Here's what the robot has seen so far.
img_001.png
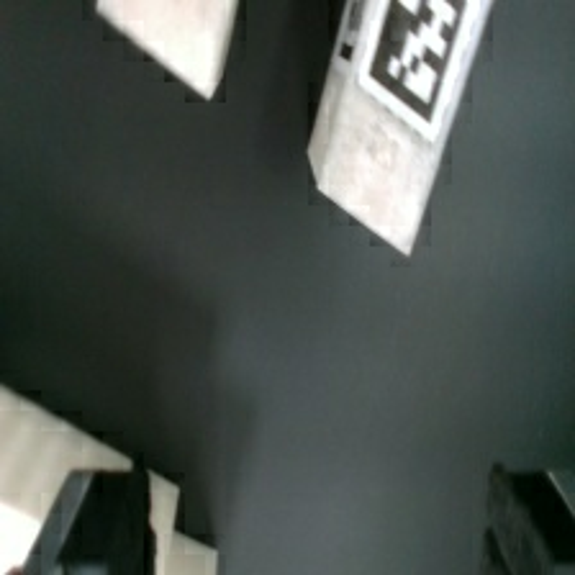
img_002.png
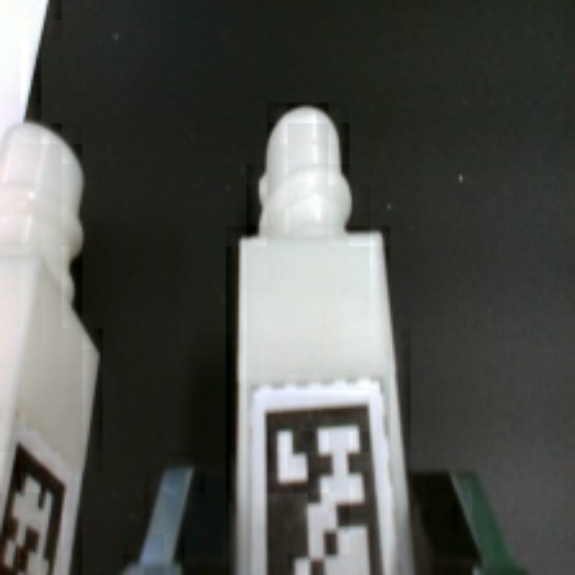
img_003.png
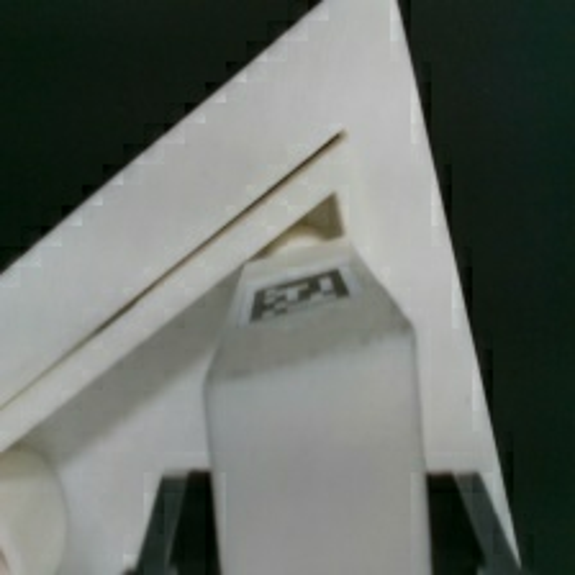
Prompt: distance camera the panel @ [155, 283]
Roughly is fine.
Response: About 121 millimetres

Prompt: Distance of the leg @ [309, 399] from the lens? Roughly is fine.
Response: About 53 millimetres

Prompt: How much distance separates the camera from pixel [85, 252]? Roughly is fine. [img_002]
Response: About 121 millimetres

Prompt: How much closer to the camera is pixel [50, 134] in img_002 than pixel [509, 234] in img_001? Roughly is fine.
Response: 50 millimetres

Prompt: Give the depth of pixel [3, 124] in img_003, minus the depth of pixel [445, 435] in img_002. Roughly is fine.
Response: 37 millimetres

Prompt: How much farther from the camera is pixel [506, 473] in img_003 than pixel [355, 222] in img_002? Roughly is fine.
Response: 30 millimetres

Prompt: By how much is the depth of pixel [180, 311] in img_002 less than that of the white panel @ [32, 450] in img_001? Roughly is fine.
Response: 26 millimetres

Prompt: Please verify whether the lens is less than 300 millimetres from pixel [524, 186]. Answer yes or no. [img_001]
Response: Yes

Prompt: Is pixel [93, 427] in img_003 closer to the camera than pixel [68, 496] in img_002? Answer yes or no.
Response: No

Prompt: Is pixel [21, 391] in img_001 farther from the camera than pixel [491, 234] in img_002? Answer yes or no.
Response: Yes

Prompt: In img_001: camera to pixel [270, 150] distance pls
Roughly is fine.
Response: About 141 millimetres

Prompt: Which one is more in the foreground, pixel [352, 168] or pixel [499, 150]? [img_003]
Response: Pixel [352, 168]

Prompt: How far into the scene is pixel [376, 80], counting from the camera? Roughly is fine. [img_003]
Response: About 113 millimetres

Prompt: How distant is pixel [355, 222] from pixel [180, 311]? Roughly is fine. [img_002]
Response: About 54 millimetres

